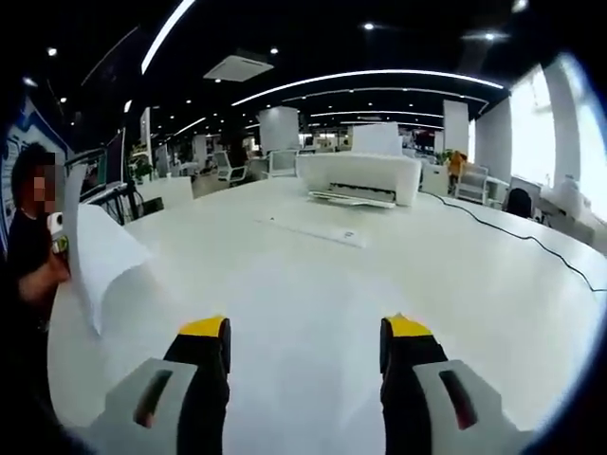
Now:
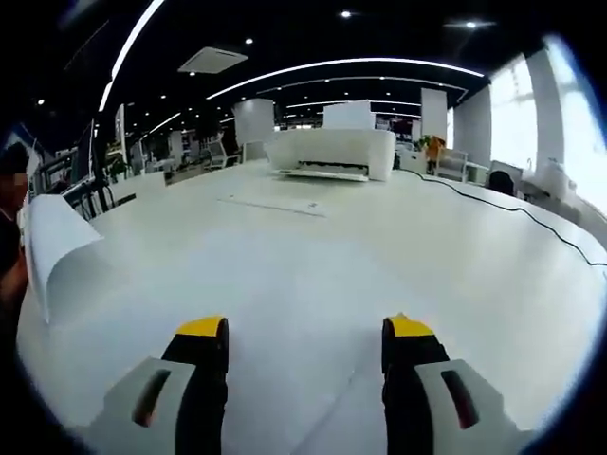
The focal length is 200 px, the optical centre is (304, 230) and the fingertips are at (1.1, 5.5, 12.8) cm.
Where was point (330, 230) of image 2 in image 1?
[364, 261]
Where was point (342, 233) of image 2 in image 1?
[374, 264]
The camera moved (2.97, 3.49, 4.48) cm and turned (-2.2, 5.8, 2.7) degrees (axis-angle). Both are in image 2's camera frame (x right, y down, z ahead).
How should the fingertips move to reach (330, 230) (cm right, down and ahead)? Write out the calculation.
In image 1: (364, 261)
Lens distortion: too large to triangulate
Estimated depth ≈ 26.5 cm
Right of the camera = (x - centre x) · depth / focal length = (330 - 304) · 26.5 / 200 = 3.4 cm
Down from the camera = (y - centre y) · depth / focal length = (230 - 230) · 26.5 / 200 = 0.0 cm
From the fingertips = (right, down, depth) - fingertips = (3.4, 0.0, 26.5) - (1.1, 5.5, 12.8) = (2.3, -5.5, 13.7) cm
Would closing now pinch that exact spot? no
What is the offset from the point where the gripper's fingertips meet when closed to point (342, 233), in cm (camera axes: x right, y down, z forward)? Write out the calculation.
In image 1: (374, 264)
Lens distortion: too large to triangulate
Estimated depth ≈ 25.4 cm
Right of the camera = (x - centre x) · depth / focal length = (342 - 304) · 25.4 / 200 = 4.8 cm
Down from the camera = (y - centre y) · depth / focal length = (233 - 230) · 25.4 / 200 = 0.4 cm
From the fingertips = (right, down, depth) - fingertips = (4.8, 0.4, 25.4) - (1.1, 5.5, 12.8) = (3.7, -5.1, 12.6) cm
Would closing now pinch that exact spot? no
